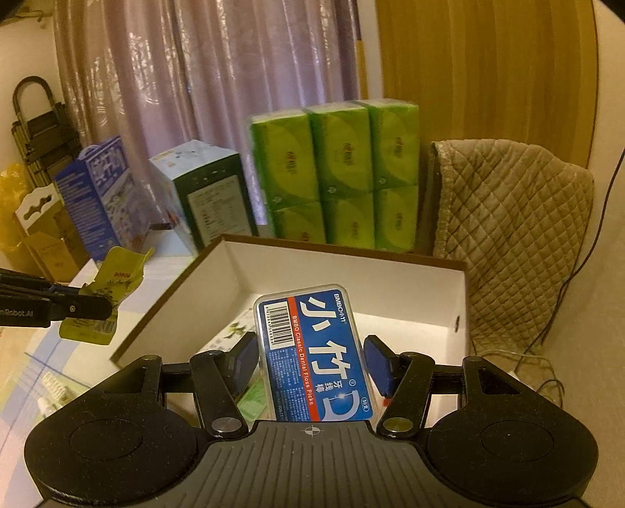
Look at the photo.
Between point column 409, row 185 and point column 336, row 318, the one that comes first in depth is point column 336, row 318.
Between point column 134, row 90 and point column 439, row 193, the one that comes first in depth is point column 439, row 193.
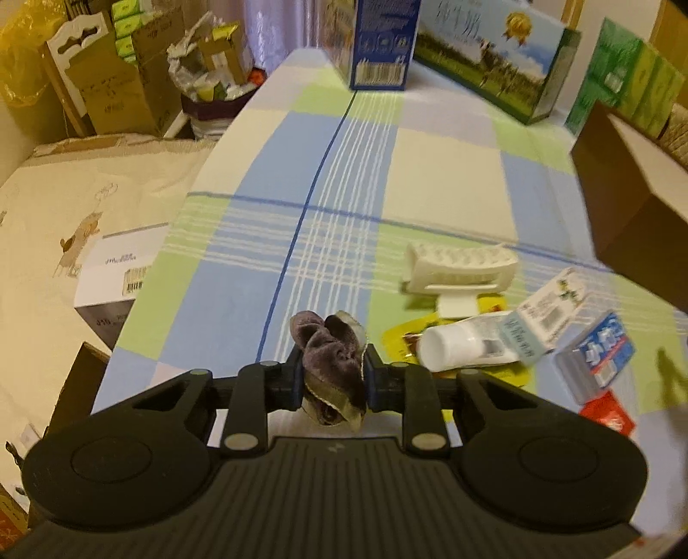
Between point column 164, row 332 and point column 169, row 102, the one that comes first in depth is point column 164, row 332.
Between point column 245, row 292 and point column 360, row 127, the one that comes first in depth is point column 245, row 292.
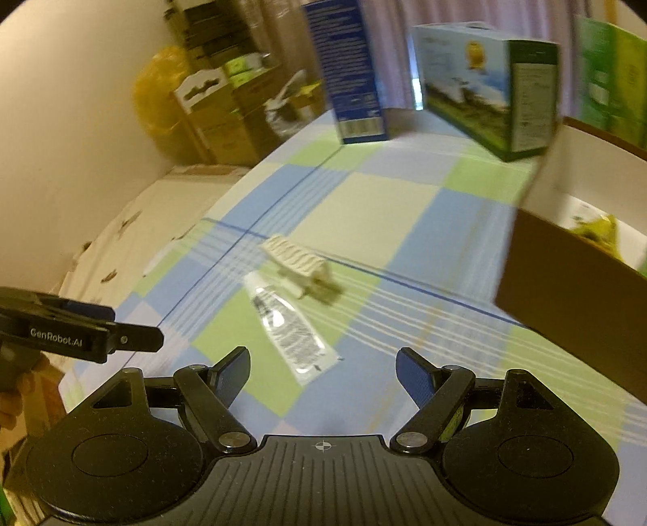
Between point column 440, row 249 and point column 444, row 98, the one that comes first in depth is point column 440, row 249.
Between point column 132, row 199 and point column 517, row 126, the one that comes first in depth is point column 517, row 126.
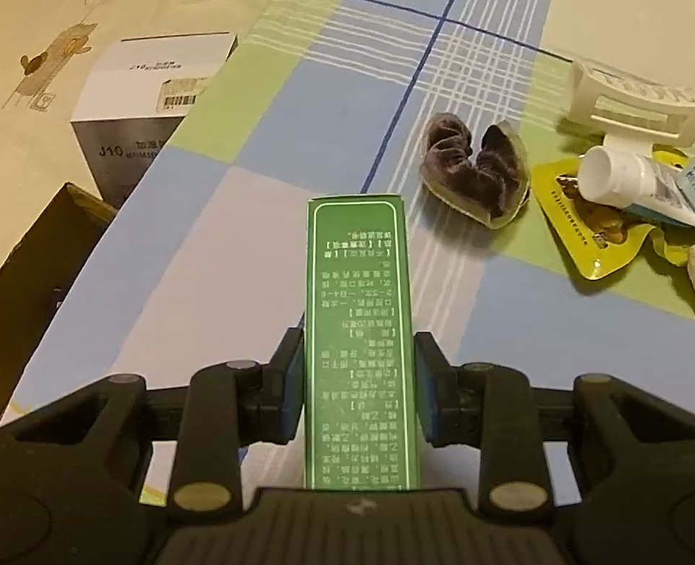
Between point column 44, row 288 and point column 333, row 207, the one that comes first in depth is point column 333, row 207.
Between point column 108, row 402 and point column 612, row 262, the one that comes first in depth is point column 108, row 402.
